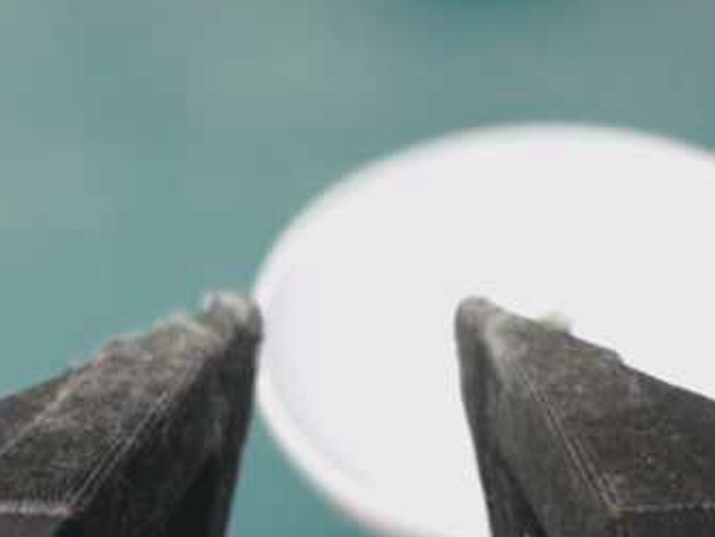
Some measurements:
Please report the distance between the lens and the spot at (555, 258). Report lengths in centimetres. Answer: 41.6 cm
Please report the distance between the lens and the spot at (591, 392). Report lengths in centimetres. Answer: 11.6 cm
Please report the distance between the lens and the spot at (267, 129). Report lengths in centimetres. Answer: 54.4 cm
